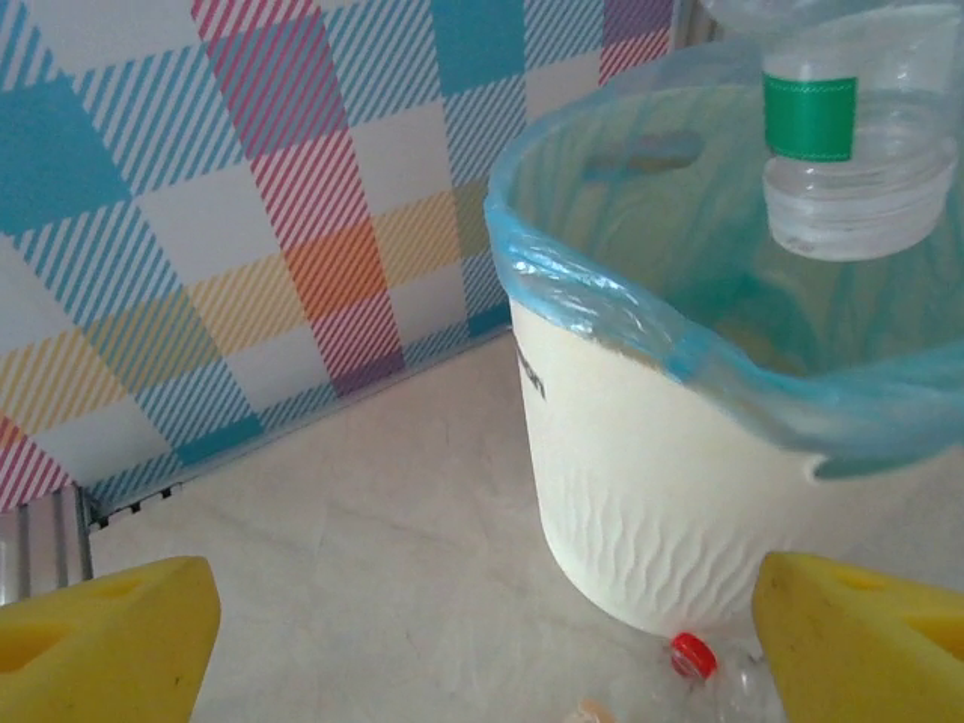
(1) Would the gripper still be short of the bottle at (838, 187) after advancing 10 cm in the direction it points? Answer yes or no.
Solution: no
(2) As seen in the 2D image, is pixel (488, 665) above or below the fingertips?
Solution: below
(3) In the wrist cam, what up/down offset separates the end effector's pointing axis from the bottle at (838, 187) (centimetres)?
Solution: up: 4.8 cm
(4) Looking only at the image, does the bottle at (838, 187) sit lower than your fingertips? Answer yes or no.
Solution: no
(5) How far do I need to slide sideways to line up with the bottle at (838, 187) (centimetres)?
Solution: right: 8.6 cm
